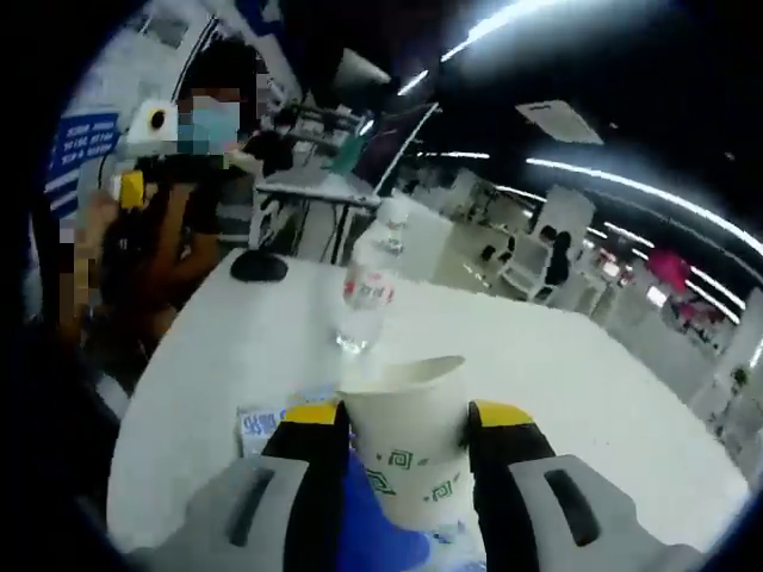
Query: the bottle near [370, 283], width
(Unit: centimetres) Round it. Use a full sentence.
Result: From the image, the width of the bottle near [370, 283] is estimated at 5 cm.
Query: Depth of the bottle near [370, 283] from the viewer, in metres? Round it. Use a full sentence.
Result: In this image, the depth of the bottle near [370, 283] is roughly 0.26 m.
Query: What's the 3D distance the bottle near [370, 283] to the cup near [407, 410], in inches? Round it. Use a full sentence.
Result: The 3D distance between the bottle near [370, 283] and the cup near [407, 410] comes to 7 in.
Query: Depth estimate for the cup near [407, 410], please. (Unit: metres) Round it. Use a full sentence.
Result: Looking through the camera, the cup near [407, 410] is about 0.08 m away.
